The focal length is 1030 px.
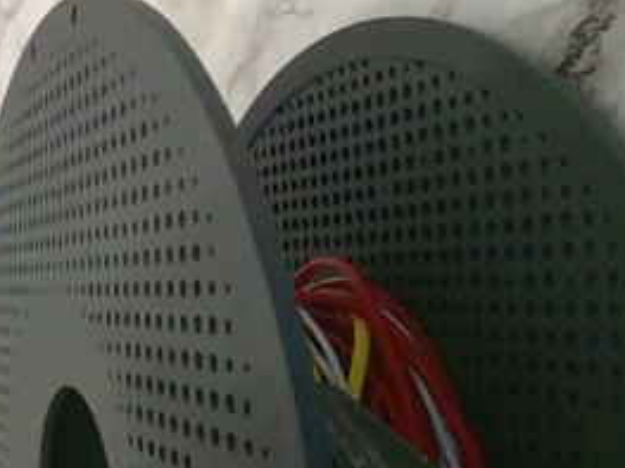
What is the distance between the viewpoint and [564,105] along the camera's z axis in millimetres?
171

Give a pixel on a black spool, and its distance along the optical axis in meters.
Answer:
[134,407], 0.164 meters

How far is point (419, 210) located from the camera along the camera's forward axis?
0.20 metres

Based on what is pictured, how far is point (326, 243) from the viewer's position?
226 millimetres

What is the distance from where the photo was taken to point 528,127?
17.8 centimetres

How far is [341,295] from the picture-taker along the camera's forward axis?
201 millimetres

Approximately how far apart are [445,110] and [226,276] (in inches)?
2.93

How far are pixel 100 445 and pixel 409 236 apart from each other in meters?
0.07

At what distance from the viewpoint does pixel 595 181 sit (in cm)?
16.5

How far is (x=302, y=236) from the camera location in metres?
0.23

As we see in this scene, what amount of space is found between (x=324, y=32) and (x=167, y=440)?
0.404 feet

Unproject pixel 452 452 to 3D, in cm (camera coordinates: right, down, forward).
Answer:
(2.3, 3.8, 18.0)

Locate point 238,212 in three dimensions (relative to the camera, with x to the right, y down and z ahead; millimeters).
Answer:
(-10, -3, 135)

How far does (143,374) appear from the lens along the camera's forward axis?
0.529ft
